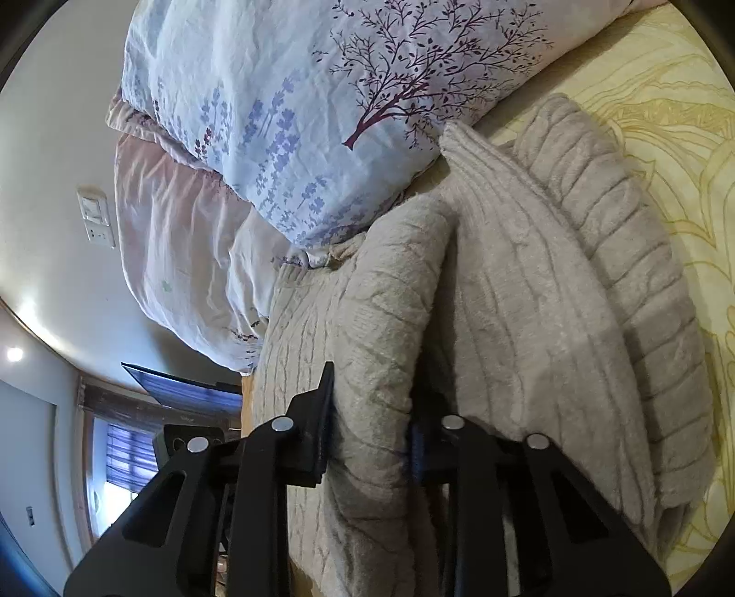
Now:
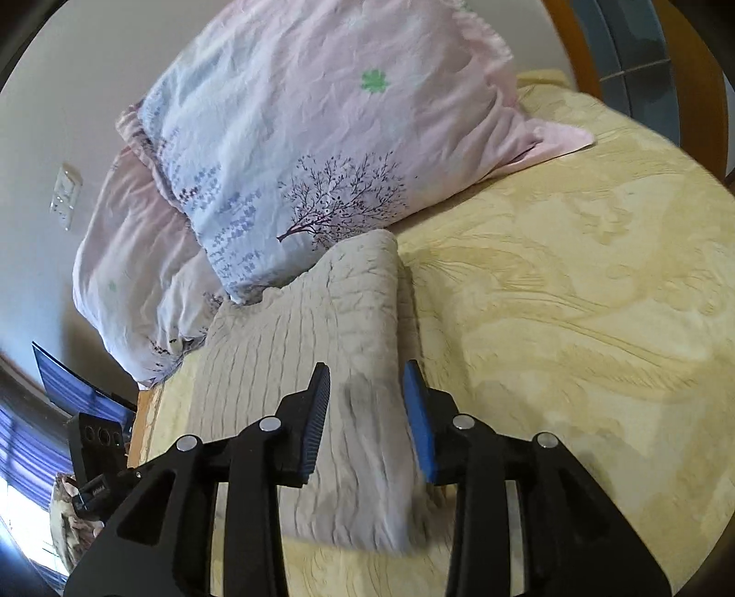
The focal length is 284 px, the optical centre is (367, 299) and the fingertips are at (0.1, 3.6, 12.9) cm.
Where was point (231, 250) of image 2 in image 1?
[283, 189]
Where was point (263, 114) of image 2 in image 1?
out of view
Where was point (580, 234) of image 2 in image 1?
out of view
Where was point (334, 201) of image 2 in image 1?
[424, 50]
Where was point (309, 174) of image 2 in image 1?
[361, 20]
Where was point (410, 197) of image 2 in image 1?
[551, 26]
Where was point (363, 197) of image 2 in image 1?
[474, 31]
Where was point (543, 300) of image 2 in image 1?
out of view
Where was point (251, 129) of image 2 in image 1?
[241, 8]
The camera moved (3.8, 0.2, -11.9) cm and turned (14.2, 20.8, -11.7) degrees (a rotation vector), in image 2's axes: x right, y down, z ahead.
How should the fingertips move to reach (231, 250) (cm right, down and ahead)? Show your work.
Same point in image 1: (283, 189)
Lens distortion: too large to triangulate
Depth ≈ 30.4 cm
Right of the camera ≈ -16.0 cm
Down from the camera ≈ -5.8 cm
From the fingertips = (right, down, depth) − fingertips = (-16.0, -5.8, 30.4) − (0.1, 3.6, 12.9) = (-16.1, -9.4, 17.5) cm
Would closing now pinch that exact spot? no
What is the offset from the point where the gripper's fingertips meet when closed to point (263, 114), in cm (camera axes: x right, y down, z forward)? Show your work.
Same point in image 1: out of view, so can't triangulate
Depth ≈ 20.6 cm
Right of the camera ≈ -9.5 cm
Down from the camera ≈ -16.9 cm
From the fingertips = (right, down, depth) − fingertips = (-9.5, -16.9, 20.6) − (0.1, 3.6, 12.9) = (-9.6, -20.5, 7.7) cm
Would closing now pinch that exact spot? no
